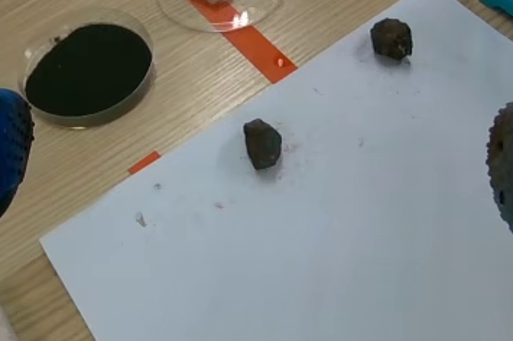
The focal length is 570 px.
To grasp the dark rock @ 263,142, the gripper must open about 1.9 cm.
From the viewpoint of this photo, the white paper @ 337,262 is 28.5 cm away.
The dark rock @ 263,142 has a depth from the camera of 30.8 cm.
